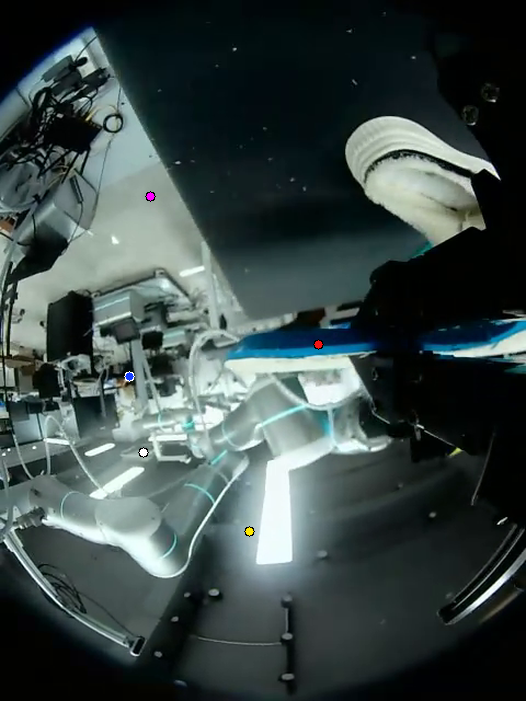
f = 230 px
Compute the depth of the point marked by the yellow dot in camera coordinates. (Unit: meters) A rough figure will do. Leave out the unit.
2.4
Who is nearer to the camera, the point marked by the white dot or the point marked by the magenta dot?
point marked by the magenta dot
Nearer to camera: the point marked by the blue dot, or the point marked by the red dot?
point marked by the red dot
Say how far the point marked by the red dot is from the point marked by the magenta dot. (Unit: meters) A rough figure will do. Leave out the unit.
1.2
